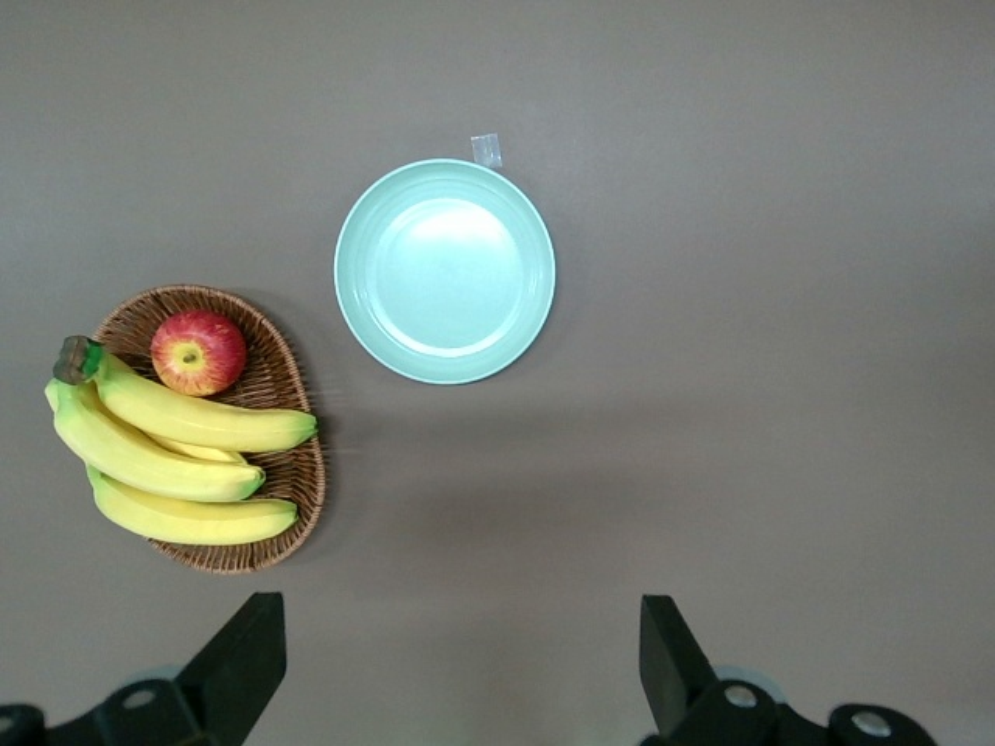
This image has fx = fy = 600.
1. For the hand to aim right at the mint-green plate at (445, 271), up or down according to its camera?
up
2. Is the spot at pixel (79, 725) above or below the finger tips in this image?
below
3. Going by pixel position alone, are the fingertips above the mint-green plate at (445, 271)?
no
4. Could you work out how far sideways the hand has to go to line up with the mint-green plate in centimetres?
left by 4.2 cm
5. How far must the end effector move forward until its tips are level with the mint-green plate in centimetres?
~39.9 cm
